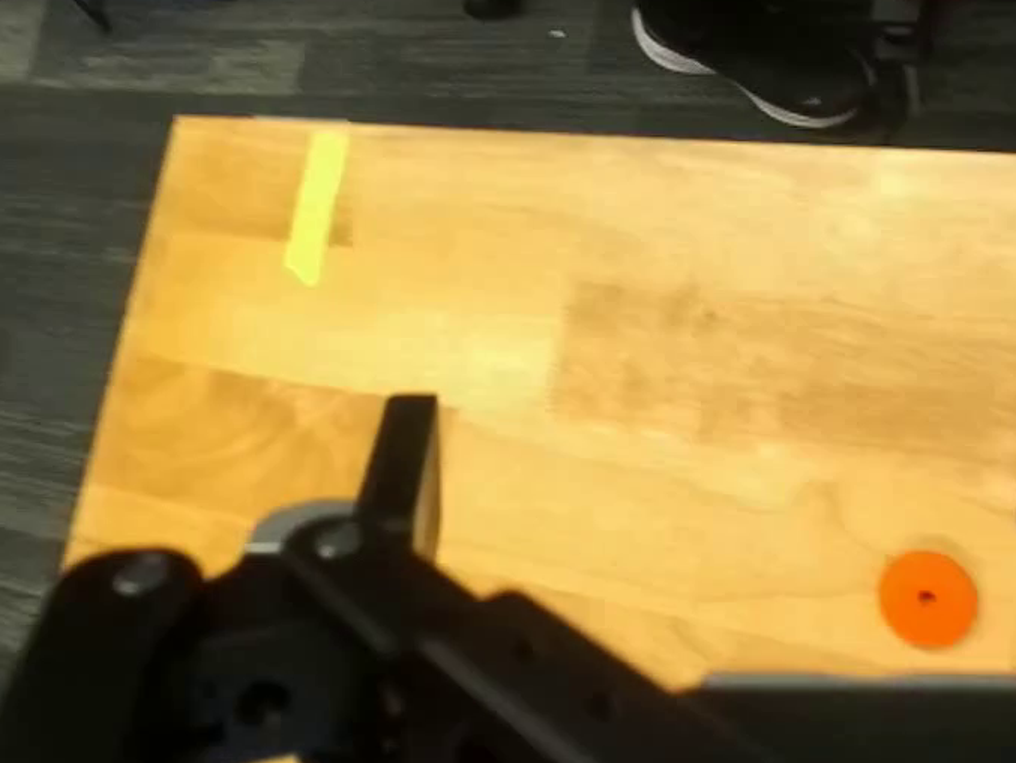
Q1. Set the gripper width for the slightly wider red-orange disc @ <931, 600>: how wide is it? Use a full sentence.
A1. Side to side, the width of the slightly wider red-orange disc @ <931, 600> is about 37 millimeters.

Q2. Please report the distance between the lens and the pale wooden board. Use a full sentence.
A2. From the viewpoint of this photo, the pale wooden board is 509 millimeters away.

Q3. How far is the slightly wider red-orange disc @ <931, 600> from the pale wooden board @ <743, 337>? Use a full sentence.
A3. A straight line from the slightly wider red-orange disc @ <931, 600> to the pale wooden board @ <743, 337> would be 137 millimeters long.

